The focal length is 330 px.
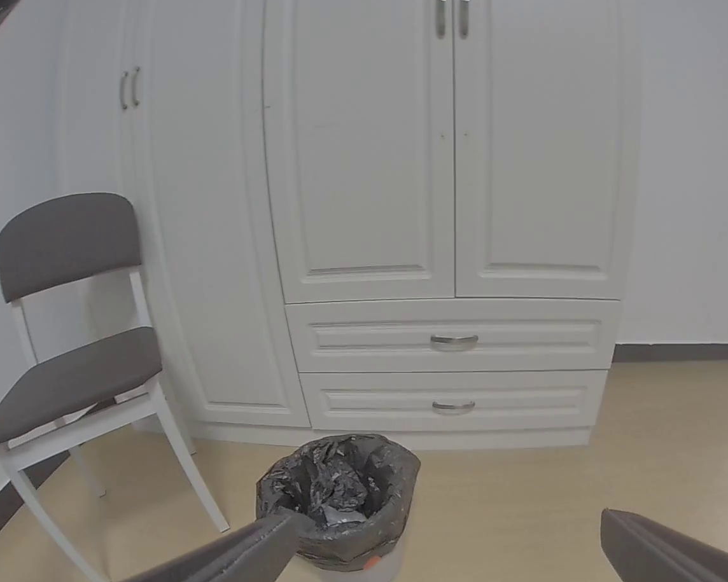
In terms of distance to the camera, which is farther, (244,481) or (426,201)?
(244,481)

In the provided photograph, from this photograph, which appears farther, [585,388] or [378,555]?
[585,388]

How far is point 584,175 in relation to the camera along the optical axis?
0.572 metres

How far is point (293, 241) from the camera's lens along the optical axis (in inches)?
29.79

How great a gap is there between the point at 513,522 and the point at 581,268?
0.589m

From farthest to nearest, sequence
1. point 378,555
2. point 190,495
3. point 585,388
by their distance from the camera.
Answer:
point 190,495 → point 585,388 → point 378,555

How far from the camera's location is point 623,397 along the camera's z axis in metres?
0.892

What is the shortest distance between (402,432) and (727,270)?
151.8cm

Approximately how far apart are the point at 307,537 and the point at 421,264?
54.9 cm

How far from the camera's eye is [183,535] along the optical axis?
0.638 meters

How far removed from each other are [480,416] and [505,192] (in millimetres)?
544

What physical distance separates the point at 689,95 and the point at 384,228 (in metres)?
1.299

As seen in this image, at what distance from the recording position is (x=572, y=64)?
0.523 m

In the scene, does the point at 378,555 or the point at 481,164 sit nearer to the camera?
the point at 378,555

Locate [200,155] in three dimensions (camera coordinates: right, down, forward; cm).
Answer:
(-39.1, -32.4, 75.5)

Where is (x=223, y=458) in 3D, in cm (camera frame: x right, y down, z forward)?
(-45.1, 48.6, 91.4)

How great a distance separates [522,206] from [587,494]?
69.3cm

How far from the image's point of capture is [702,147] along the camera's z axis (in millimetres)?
817

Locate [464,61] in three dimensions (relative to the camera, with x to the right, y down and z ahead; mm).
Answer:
(173, -462, 580)

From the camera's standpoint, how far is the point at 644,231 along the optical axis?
3.191 ft

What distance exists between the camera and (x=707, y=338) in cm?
97.5

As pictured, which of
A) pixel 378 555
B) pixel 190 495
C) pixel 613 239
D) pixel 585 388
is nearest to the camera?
pixel 378 555

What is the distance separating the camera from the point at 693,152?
0.835m
